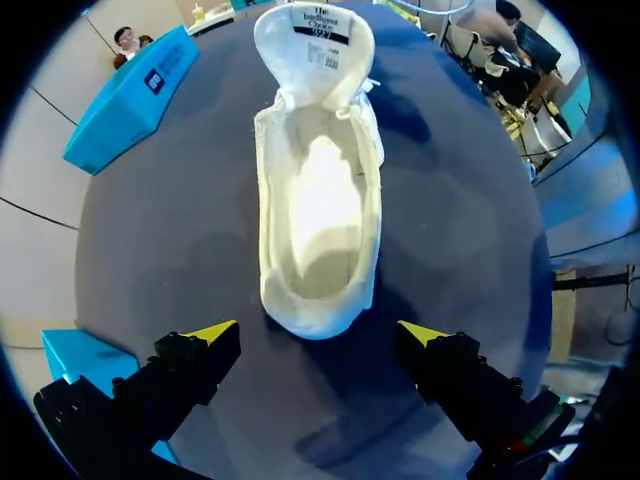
- camera-to-pixel (388, 385) distance: 17.2 cm.
- pixel (240, 205) range from camera: 22.3 cm.
- pixel (212, 321) distance to camera: 20.1 cm.
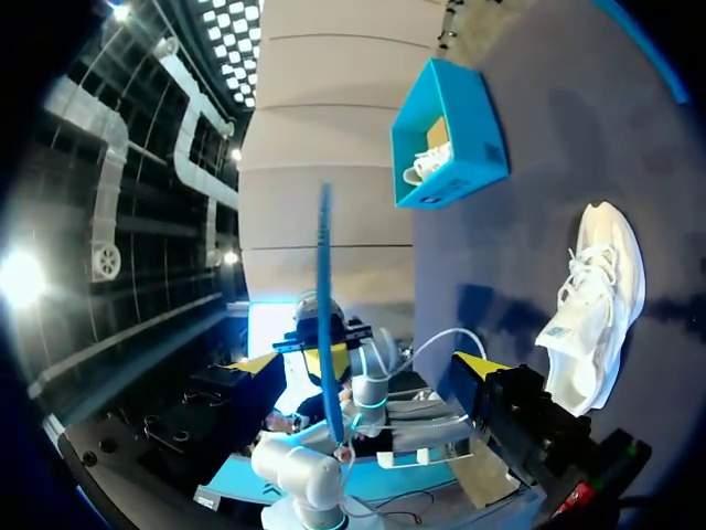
- camera-to-pixel (260, 148) distance: 157.5 cm.
- pixel (355, 89) range from camera: 167.1 cm.
- pixel (334, 131) distance to camera: 170.4 cm.
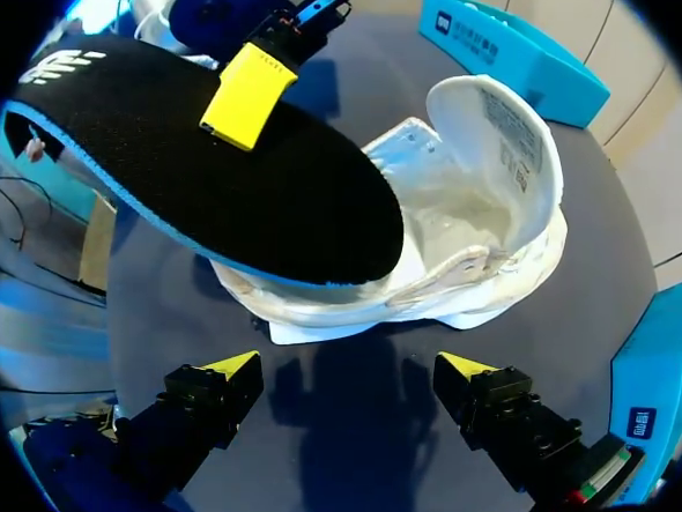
- camera-to-pixel (386, 369) distance: 17.8 cm.
- pixel (362, 121) range from camera: 26.5 cm.
- pixel (446, 361) distance to camera: 9.3 cm.
